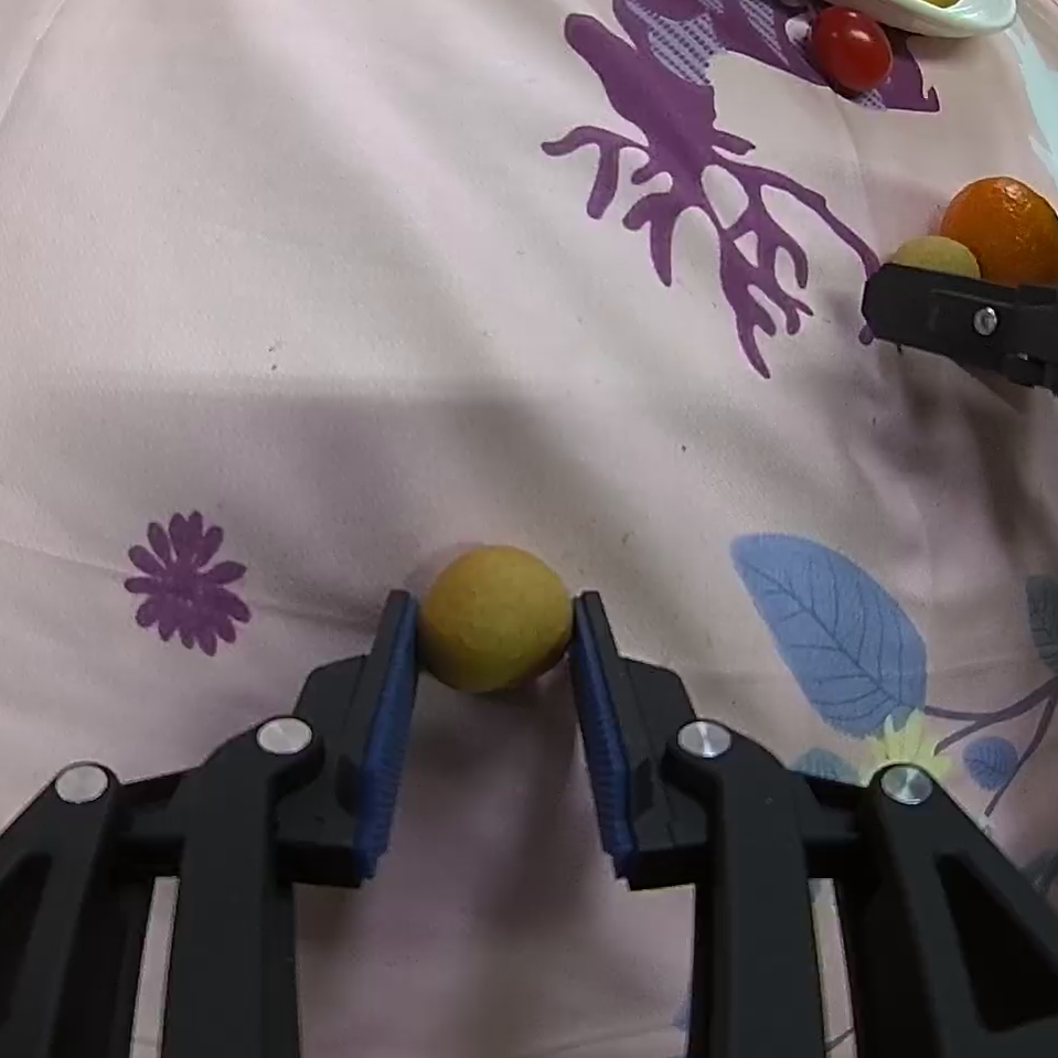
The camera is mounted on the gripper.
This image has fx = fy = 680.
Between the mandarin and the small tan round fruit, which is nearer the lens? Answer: small tan round fruit
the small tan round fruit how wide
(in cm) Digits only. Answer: 2.7
